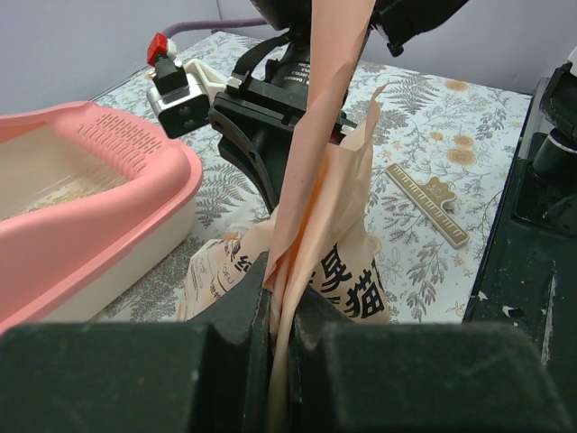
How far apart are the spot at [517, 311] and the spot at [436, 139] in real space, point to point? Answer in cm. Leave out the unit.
28.8
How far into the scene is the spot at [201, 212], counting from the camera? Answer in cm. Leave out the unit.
45.6
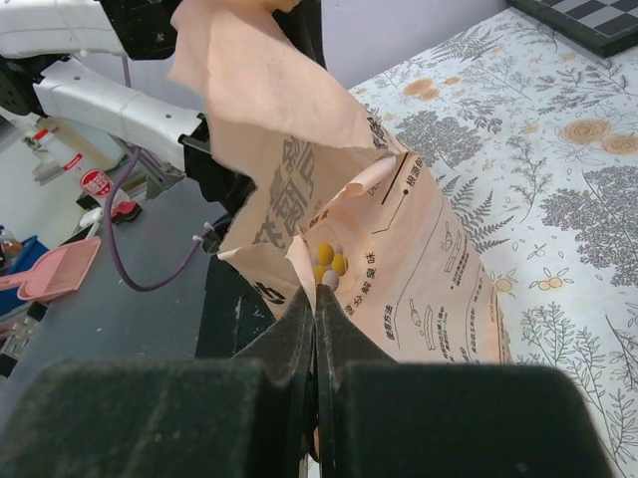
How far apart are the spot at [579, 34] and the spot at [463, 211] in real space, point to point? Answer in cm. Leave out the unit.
29.7
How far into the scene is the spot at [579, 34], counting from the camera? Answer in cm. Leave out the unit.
47.6
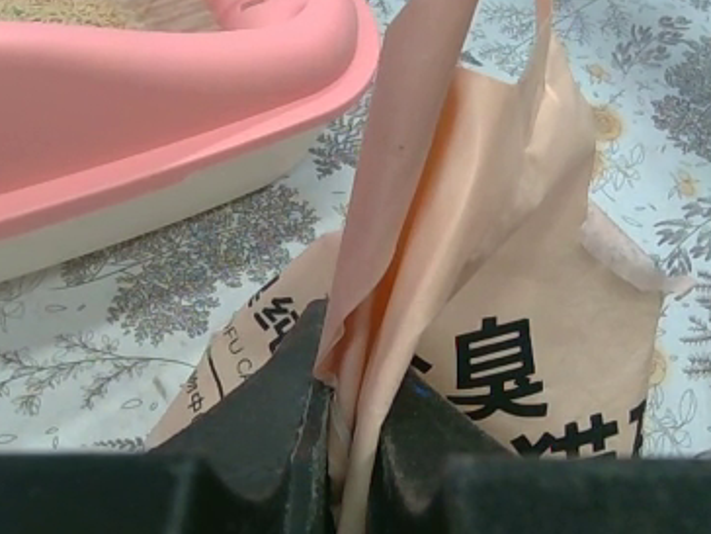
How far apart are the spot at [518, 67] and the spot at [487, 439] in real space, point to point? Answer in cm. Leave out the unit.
46.2
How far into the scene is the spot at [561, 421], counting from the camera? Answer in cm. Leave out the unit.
16.1
